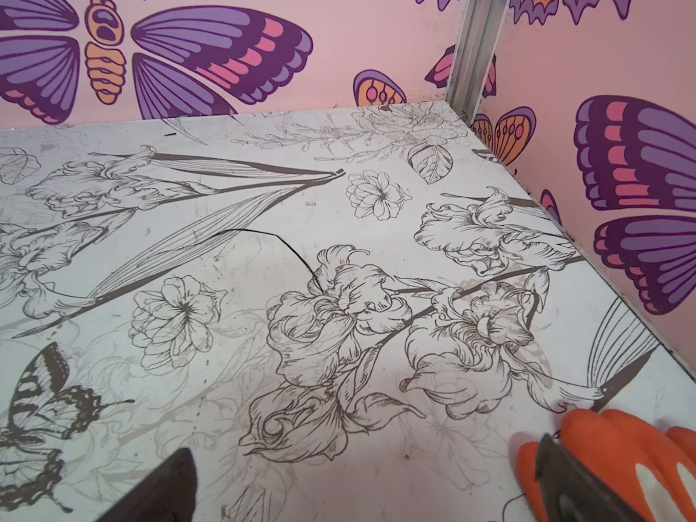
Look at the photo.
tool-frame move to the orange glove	5.5 in right, 2.3 in down, 1.3 in forward.
